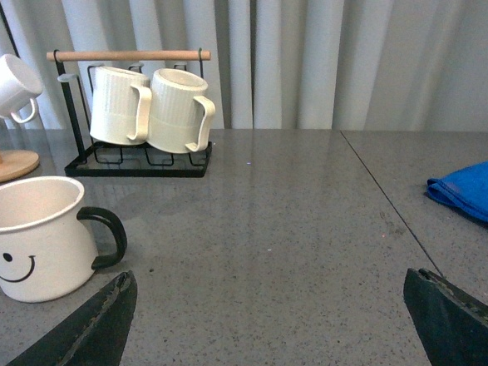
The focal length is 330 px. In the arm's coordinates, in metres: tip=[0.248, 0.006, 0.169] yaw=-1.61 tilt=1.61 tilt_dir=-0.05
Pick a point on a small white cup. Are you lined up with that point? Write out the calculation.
Small white cup: pixel (122, 95)
Where the gripper would land if it went straight down: below the picture
Offset right in the picture ≈ -0.148 m
Offset up in the picture ≈ 0.357 m
Picture right, in the arm's axes = (cos(yaw), sin(yaw)) = (cos(-1.61), sin(-1.61)) = (-0.039, -0.999)
Picture up, in the arm's axes = (-sin(yaw), cos(yaw)) = (0.999, -0.039)
Move = offset right × picture right + offset up × picture up = -0.148 × (-0.039, -0.999) + 0.357 × (0.999, -0.039) = (0.362, 0.134) m
Goal = tip + move = (0.248, 0.006) + (0.362, 0.134) = (0.610, 0.140) m
Distance to move = √(0.362² + 0.134²) = 0.386 m
Lined up (within 0.02 m)? 0.386 ≥ 0.02, so no
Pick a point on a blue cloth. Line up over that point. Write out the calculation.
Blue cloth: pixel (470, 189)
Where the gripper would land if it went straight down: below the picture
Offset right in the picture ≈ 0.287 m
Offset up in the picture ≈ 0.293 m
Picture right, in the arm's axes = (cos(yaw), sin(yaw)) = (cos(-1.61), sin(-1.61)) = (-0.039, -0.999)
Picture up, in the arm's axes = (-sin(yaw), cos(yaw)) = (0.999, -0.039)
Move = offset right × picture right + offset up × picture up = 0.287 × (-0.039, -0.999) + 0.293 × (0.999, -0.039) = (0.282, -0.298) m
Goal = tip + move = (0.248, 0.006) + (0.282, -0.298) = (0.530, -0.292) m
Distance to move = √(0.282² + (-0.298)²) = 0.410 m
Lined up before the move (within 0.02 m)? 0.410 ≥ 0.02, so no
